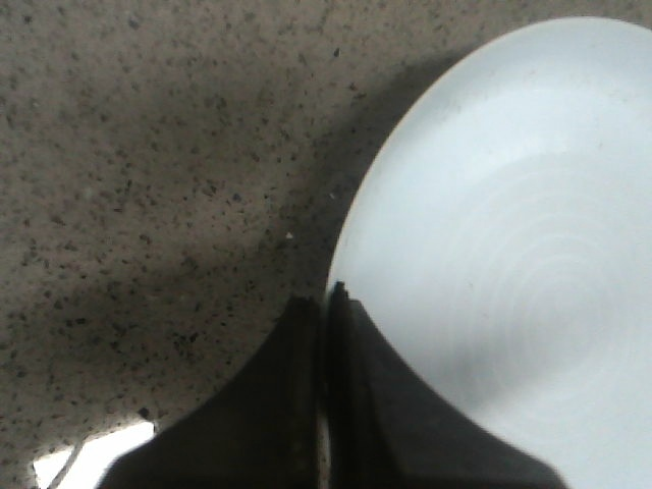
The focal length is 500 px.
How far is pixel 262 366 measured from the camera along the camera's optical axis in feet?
0.287

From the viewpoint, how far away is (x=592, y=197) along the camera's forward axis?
18.4 cm

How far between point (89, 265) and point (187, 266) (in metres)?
0.029

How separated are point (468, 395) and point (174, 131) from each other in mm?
130

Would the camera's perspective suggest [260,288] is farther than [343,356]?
Yes

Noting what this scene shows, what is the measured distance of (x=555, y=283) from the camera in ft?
0.581

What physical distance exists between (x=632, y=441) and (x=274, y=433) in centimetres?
17.6

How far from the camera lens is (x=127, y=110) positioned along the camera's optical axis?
161 millimetres

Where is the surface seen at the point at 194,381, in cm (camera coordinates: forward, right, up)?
(15.4, -4.1, -4.9)

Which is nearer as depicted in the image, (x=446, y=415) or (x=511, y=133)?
(x=446, y=415)

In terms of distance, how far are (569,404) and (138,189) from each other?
16.4 centimetres

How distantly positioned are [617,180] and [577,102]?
0.112 ft

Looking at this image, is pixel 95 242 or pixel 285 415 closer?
pixel 285 415

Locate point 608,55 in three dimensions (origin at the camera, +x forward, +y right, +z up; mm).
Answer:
(176, 99, 58)

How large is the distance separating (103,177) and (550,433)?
0.564ft

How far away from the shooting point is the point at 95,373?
0.149 m

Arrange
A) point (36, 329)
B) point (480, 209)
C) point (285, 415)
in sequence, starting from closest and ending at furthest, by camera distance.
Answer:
point (285, 415), point (36, 329), point (480, 209)

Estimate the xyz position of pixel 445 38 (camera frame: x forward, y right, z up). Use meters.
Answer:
(0.187, 0.044, 0.068)

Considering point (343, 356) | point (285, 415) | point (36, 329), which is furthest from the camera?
point (36, 329)

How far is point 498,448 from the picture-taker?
65 mm

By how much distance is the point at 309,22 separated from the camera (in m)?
0.177

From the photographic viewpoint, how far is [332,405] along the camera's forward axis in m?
0.105

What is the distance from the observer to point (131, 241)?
15.6 cm
